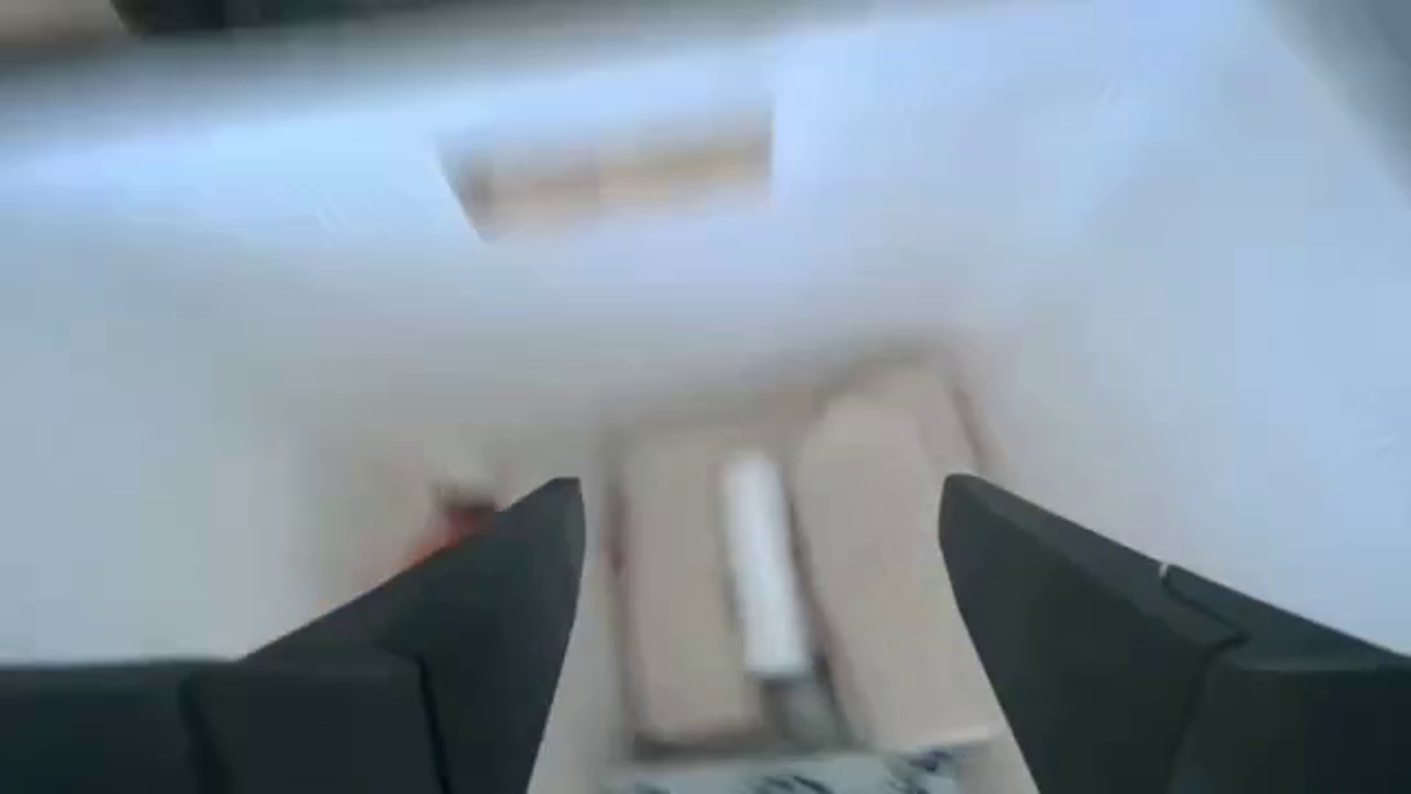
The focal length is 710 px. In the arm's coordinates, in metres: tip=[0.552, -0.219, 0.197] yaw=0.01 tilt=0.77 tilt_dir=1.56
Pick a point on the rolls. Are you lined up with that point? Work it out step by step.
Rolls: at (761, 563)
Spot straight below the gripper: (723, 624)
Gap right in the image ~ 0.014 m
Gap up in the image ~ 0.021 m
Image right, in the arm's axes = (cos(yaw), sin(yaw)) = (cos(0.01), sin(0.01)) = (1.000, 0.010)
Image up, in the arm's axes = (-sin(yaw), cos(yaw)) = (-0.010, 1.000)
Move = gap right * image right + gap up * image up = 0.014 * (1.000, 0.010) + 0.021 * (-0.010, 1.000) = (0.014, 0.021) m
Goal = tip + move = (0.552, -0.219) + (0.014, 0.021) = (0.566, -0.198) m
Length of the move = sqrt(0.014**2 + 0.021**2) = 0.025 m
Lined up (within 0.02 m)? 0.025 >= 0.02, so no
